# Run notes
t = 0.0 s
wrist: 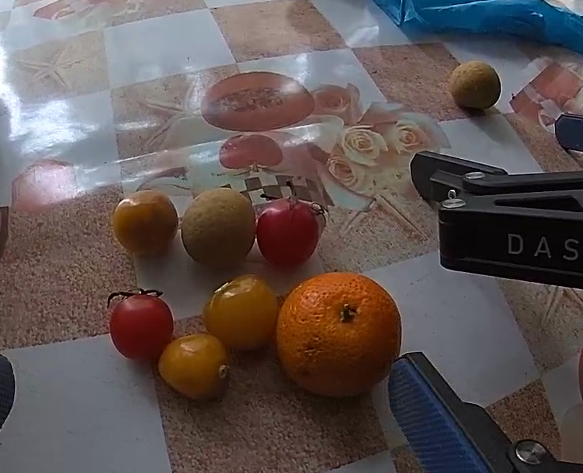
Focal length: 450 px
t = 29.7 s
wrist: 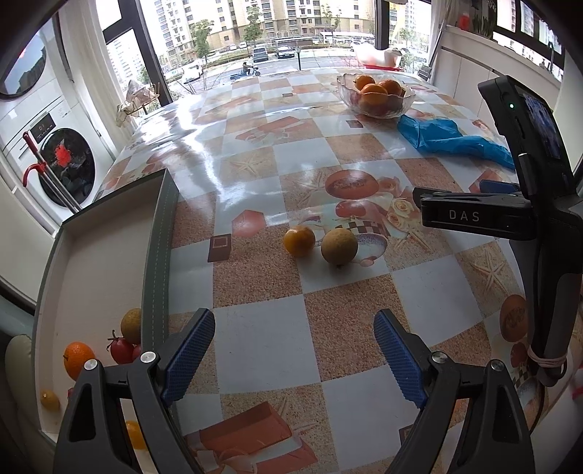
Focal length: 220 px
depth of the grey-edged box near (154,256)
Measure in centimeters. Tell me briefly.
15.1 centimeters, roughly.
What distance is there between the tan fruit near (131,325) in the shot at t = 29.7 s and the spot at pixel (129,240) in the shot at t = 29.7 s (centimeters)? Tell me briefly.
Just about 11.5 centimeters.
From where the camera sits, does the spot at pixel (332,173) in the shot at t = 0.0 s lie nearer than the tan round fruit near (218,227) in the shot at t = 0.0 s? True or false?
False.
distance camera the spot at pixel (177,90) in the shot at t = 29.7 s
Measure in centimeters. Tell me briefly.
Roughly 276.3 centimeters.
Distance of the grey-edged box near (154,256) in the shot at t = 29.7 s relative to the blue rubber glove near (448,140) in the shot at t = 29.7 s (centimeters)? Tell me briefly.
Just about 34.3 centimeters.
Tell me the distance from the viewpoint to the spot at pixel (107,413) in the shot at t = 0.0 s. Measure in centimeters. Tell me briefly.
12.5 centimeters or so.
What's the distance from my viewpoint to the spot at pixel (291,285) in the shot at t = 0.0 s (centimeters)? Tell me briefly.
15.8 centimeters or so.
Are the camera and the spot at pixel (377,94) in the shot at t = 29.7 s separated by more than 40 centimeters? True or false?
False.
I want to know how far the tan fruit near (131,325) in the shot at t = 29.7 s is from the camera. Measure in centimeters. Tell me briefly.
It's about 12.3 centimeters away.
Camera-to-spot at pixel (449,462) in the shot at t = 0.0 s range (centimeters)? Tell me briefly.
Roughly 8.1 centimeters from the viewpoint.
